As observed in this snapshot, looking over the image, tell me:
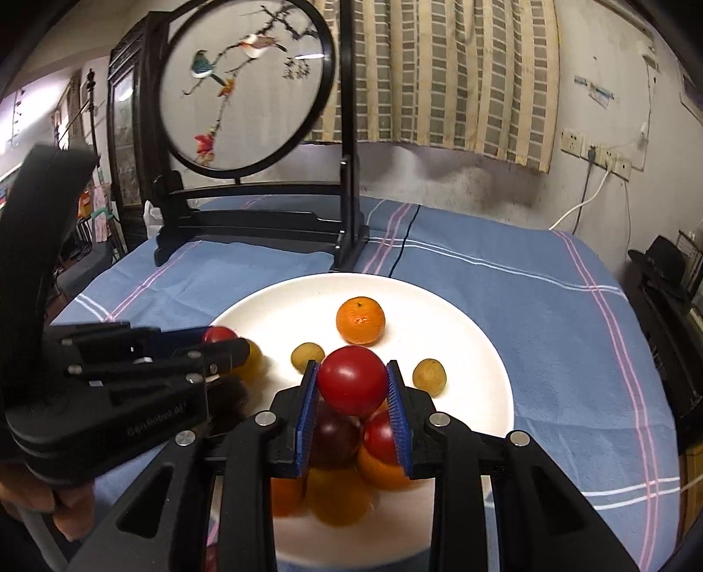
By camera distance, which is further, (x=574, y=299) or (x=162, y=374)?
(x=574, y=299)

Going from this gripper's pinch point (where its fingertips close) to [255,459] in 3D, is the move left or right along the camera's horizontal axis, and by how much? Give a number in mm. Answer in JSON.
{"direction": "left", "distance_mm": 26}

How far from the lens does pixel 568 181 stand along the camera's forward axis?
26.13 inches

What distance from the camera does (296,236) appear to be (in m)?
0.363

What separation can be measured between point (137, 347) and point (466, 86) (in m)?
0.977

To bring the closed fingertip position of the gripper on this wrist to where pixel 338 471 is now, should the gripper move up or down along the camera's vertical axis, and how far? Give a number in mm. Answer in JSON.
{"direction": "down", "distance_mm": 57}

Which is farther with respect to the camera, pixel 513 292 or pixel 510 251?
pixel 510 251

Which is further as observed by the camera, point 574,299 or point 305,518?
point 574,299

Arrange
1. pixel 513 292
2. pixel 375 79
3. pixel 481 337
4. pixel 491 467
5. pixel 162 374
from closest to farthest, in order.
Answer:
pixel 491 467
pixel 162 374
pixel 481 337
pixel 513 292
pixel 375 79

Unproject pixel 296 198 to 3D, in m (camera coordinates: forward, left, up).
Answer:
(0.550, 0.123, 0.218)

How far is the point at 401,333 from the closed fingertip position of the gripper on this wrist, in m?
0.126

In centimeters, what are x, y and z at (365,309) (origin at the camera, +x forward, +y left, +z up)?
(23.1, -1.1, -0.9)

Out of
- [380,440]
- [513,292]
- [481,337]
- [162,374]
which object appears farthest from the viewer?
[513,292]

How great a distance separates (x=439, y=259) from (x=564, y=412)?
0.261 meters

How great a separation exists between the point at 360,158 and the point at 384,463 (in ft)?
3.255

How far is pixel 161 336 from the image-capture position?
0.132 meters

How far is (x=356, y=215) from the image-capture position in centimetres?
33.6

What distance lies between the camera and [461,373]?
8.07 inches

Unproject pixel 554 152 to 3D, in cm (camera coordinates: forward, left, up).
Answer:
(63.7, -69.5, 50.8)

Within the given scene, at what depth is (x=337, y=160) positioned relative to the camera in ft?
3.074

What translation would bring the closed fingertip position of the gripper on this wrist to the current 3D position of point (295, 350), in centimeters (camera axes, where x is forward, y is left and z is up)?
(8.3, 4.8, -0.5)

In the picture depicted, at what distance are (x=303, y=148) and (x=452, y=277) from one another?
2.923 ft

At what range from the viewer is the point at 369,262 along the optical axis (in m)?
0.366

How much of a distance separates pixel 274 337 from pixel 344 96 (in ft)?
0.874

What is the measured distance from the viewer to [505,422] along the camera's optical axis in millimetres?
148

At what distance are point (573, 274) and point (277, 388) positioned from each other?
448 millimetres

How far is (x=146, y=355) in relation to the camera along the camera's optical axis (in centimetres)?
12.2
